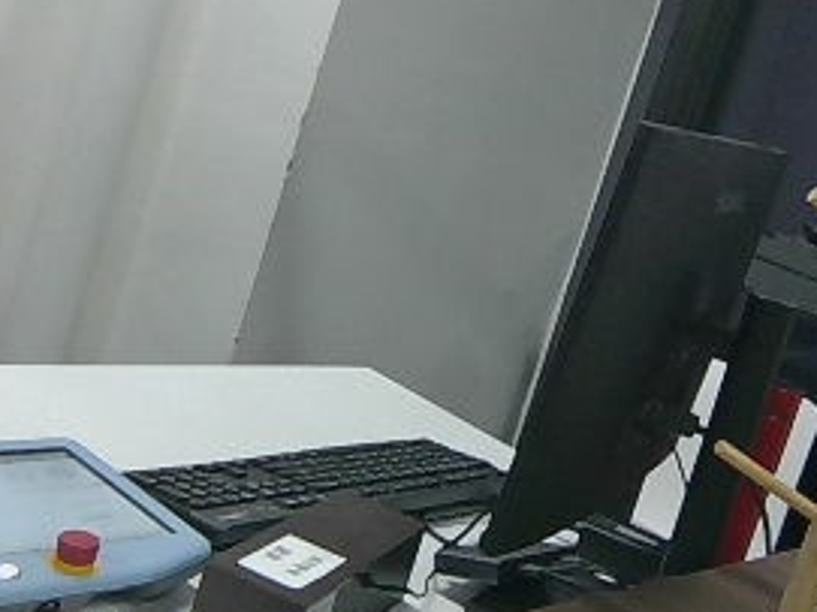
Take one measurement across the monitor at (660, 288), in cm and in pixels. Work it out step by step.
Real size ≈ 32.4 cm
Edge pixels: (567, 525), (721, 136)
Apparent size = √((721 - 567)² + (525 - 136)²) = 418 px
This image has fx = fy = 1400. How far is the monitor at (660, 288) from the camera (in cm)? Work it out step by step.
Distance from the camera = focal length × real size / apparent size = 1400 × 32.4 / 418 = 108.5 cm
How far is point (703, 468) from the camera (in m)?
1.196
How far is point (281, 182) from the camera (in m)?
2.438
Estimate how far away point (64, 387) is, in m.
1.397
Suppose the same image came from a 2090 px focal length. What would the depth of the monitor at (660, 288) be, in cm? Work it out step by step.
Distance from the camera = focal length × real size / apparent size = 2090 × 32.4 / 418 = 162.0 cm
